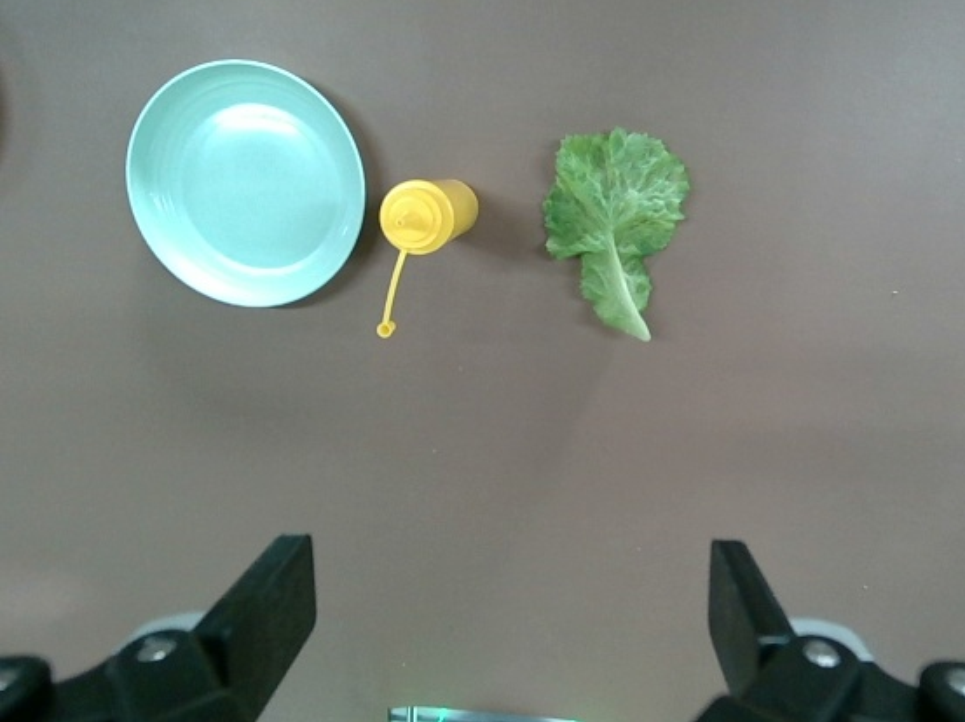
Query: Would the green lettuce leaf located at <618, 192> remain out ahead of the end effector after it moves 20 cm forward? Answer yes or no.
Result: Yes.
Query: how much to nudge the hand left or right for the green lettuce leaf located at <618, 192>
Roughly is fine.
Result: 6 cm to the right, roughly.
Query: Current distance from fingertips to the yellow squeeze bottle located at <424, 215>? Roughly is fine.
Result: It measures 29 cm.
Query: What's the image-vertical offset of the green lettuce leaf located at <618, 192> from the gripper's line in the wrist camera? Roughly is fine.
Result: Roughly 11 cm up.
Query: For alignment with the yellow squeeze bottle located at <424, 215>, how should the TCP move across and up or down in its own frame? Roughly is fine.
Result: The gripper should go 7 cm to the left and 9 cm up.
